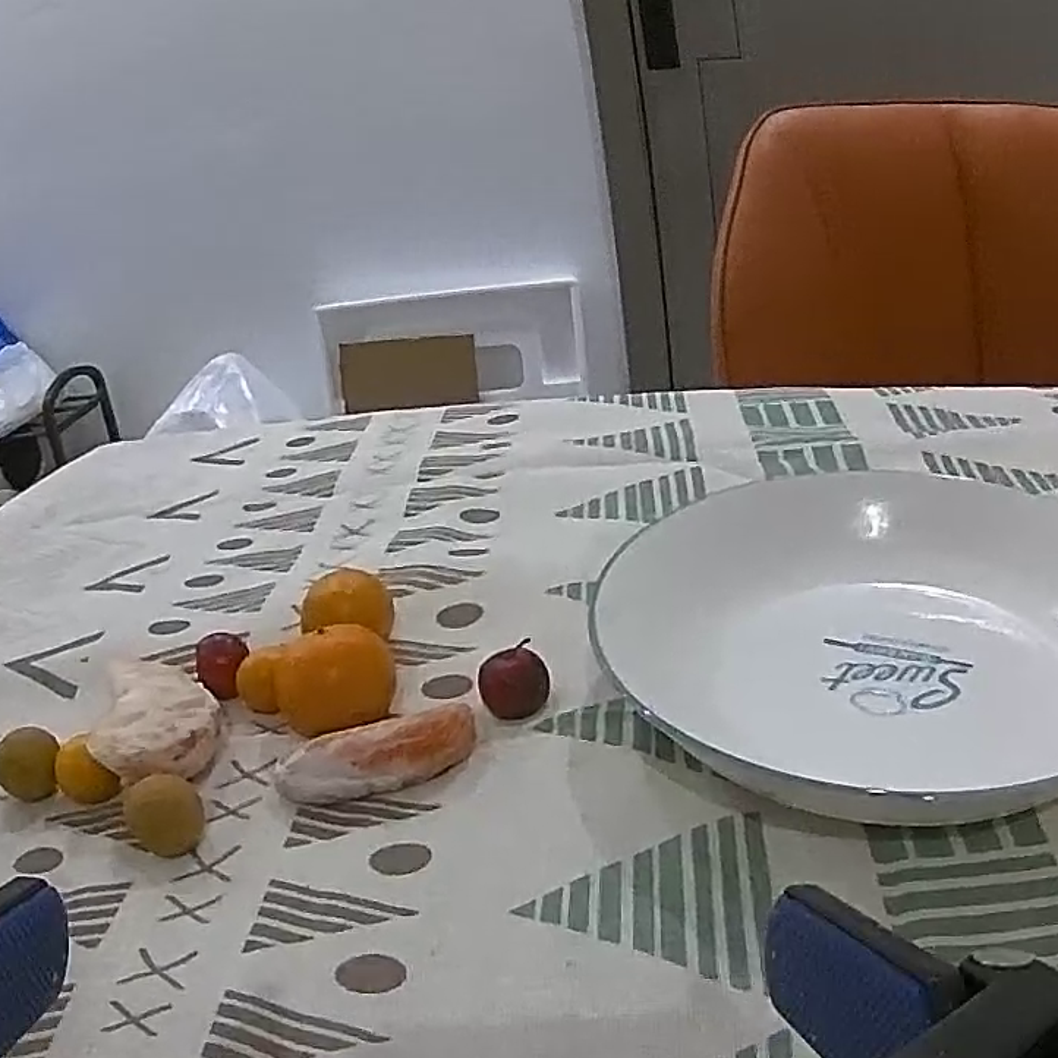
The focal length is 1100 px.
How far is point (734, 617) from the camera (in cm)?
39.4
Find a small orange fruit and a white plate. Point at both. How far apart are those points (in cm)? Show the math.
Small orange fruit: pixel (350, 595), depth ≈ 41.5 cm
White plate: pixel (872, 648), depth ≈ 36.9 cm
Offset across the image ≈ 19.0 cm
Depth offset = 41.5 - 36.9 = 4.6 cm
Total distance = √(offset across the image² + depth offset²) = √(19.0² + 4.6²) = 19.5 cm
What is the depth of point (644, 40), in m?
1.548
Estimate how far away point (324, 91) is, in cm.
171.3
